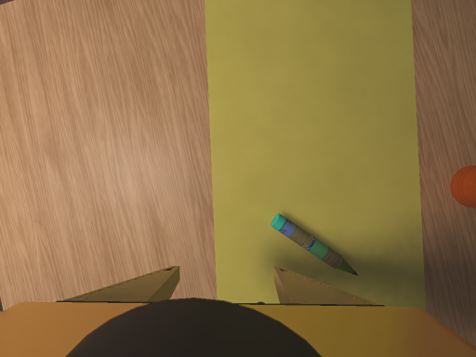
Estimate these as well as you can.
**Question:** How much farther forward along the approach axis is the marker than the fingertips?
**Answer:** 0.061 metres

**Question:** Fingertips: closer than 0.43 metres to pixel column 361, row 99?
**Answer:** yes

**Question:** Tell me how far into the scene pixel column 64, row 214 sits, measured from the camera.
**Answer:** 0.226 metres

